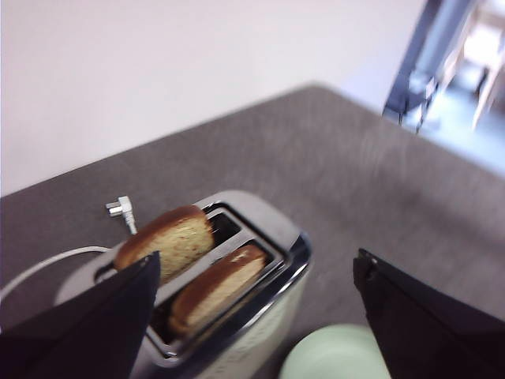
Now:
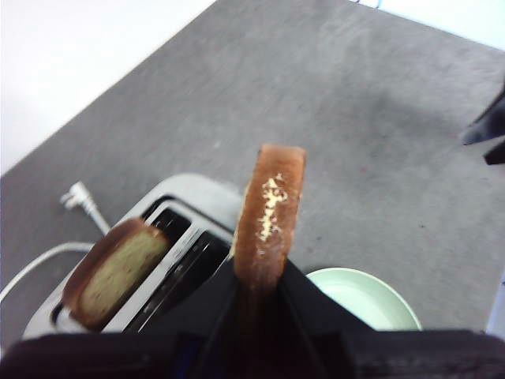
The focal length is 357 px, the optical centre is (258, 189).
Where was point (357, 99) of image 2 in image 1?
[390, 192]
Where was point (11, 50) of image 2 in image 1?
[114, 73]
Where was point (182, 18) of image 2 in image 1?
[249, 97]
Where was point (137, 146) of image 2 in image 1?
[185, 181]
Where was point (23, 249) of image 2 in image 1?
[55, 240]
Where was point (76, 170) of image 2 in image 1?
[126, 187]
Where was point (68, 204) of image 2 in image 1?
[113, 211]
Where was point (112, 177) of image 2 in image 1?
[156, 200]
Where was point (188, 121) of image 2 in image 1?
[236, 173]
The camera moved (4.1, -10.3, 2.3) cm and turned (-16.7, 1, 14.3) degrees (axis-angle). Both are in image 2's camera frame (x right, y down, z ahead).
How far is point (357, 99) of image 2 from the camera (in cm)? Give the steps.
Same point in image 1: (390, 192)
Lens distortion: small
Without the rotation = (390, 192) rotated by (16.7, -1, -14.3) degrees = (373, 52)
Parallax in y = 52 - 99 = -47 px
Pixels from centre = 52 - 189 = -137 px
Depth = (focal length * move down - pixels from centre * move ahead) / parallax = (357 * (-10.3) - (-137) * 2.3) / (-47) = (-3677.1 - (-315.1)) / (-47) = -3362 / (-47) = 71.5 cm
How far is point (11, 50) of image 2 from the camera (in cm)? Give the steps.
Same point in image 1: (114, 73)
Lens distortion: small
Without the rotation = (114, 73) rotated by (16.7, -1, -14.3) degrees = (44, -9)
Parallax in y = -9 - 50 = -59 px
Pixels from centre = -9 - 189 = -198 px
Depth = (focal length * move down - pixels from centre * move ahead) / parallax = (357 * (-10.3) - (-198) * 2.3) / (-59) = (-3677.1 - (-455.4)) / (-59) = -3221.7 / (-59) = 54.6 cm
